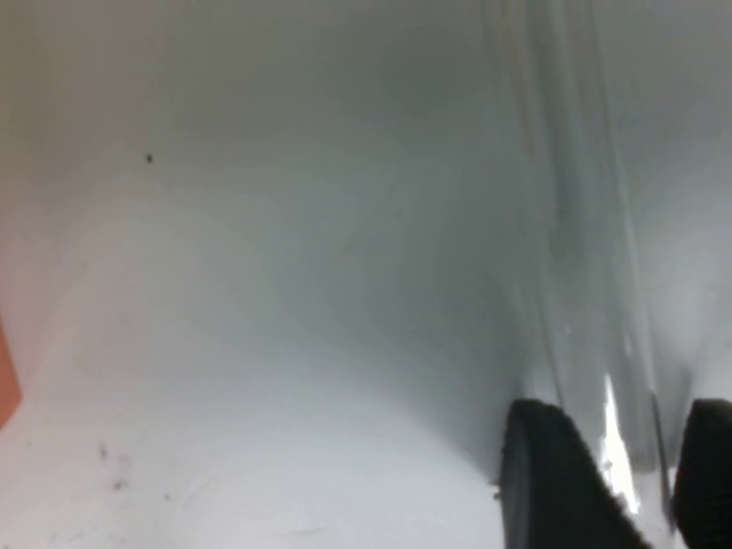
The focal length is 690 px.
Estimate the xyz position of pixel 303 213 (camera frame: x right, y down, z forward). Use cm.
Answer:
(-0.8, -1.1, 10.6)

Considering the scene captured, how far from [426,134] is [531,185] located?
0.060 feet

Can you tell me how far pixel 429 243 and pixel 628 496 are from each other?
0.189 ft

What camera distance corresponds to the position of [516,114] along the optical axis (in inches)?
4.13

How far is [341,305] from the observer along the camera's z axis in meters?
0.110

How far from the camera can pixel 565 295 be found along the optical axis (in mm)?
112

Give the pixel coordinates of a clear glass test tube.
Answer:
(572, 228)

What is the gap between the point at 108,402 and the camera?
112 millimetres

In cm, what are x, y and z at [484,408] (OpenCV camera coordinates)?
(2.1, 2.1, 11.6)

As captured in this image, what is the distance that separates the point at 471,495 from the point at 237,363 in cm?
4.6

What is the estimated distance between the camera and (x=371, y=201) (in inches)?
4.19

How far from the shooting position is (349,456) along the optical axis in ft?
0.382

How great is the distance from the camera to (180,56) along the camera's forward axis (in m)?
0.100

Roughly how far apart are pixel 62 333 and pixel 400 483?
0.198 ft

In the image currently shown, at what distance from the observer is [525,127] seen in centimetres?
10.5
